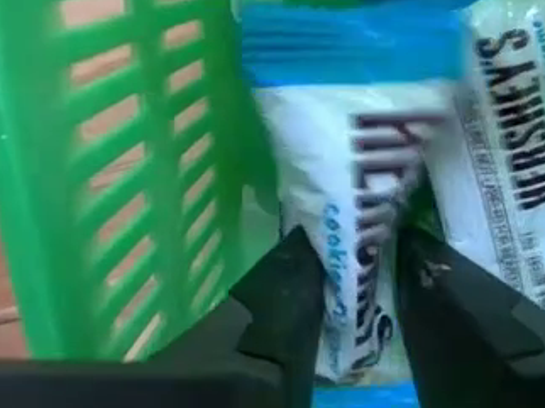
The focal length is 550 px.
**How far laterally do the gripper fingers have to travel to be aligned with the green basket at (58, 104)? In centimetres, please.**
3.8 centimetres to the left

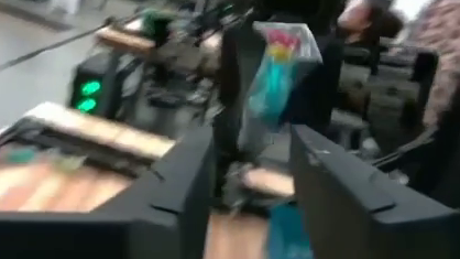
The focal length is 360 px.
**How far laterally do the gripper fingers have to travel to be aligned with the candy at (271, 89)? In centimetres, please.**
1.5 centimetres to the right

